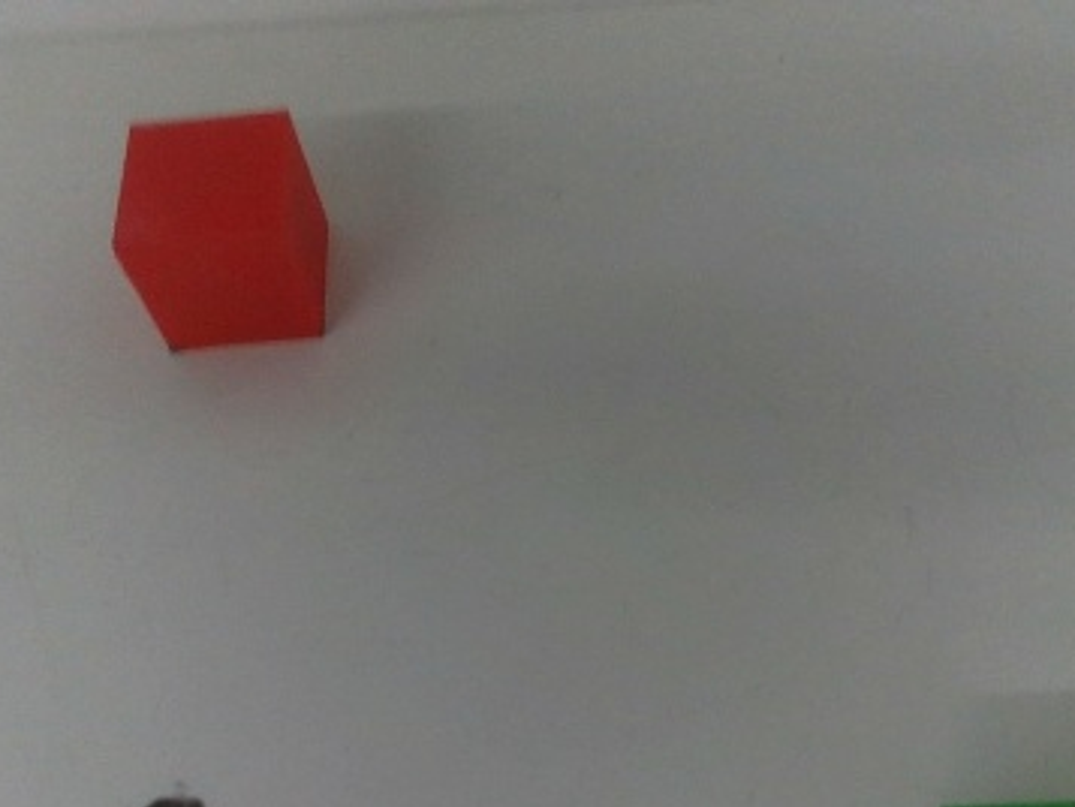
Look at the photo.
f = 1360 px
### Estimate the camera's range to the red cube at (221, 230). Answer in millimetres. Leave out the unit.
403

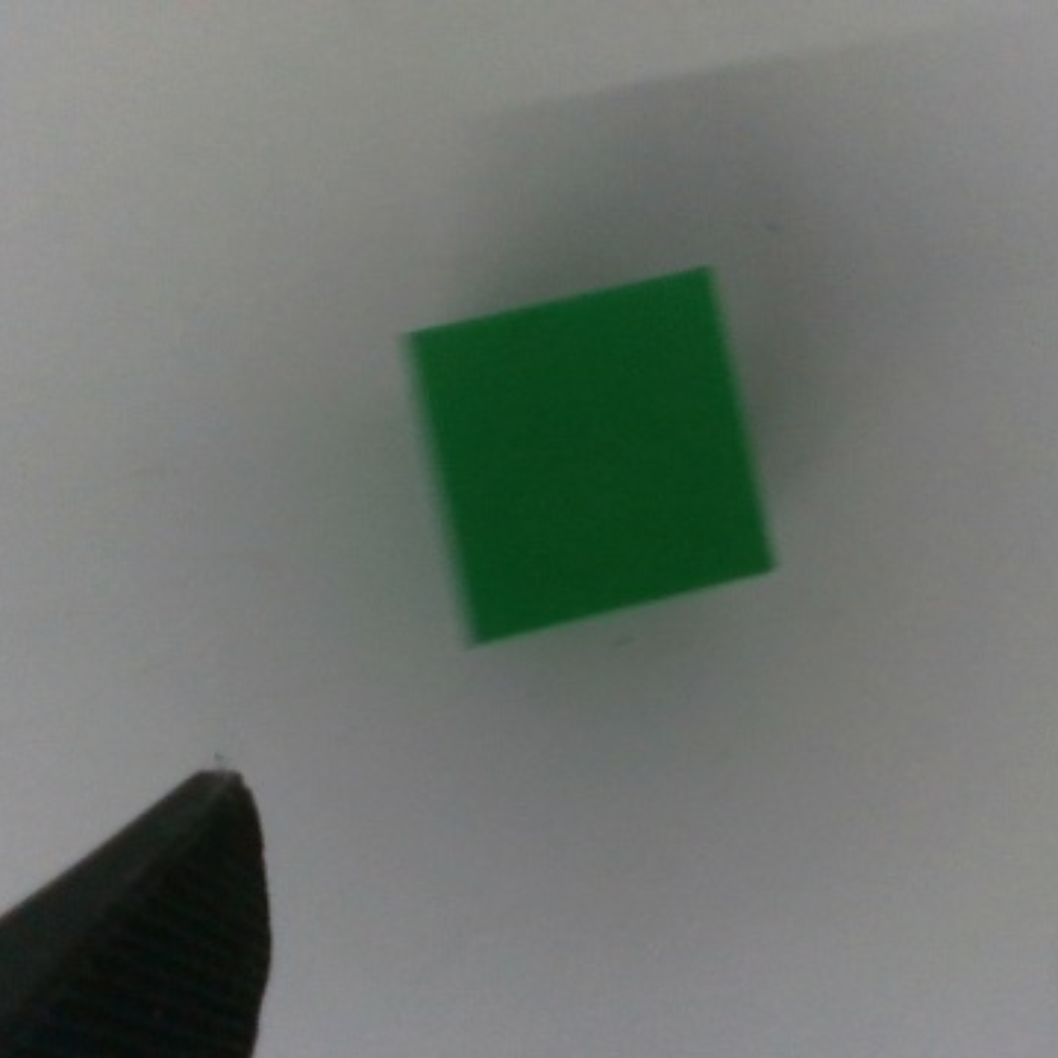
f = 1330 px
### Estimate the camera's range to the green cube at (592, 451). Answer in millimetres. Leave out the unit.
204

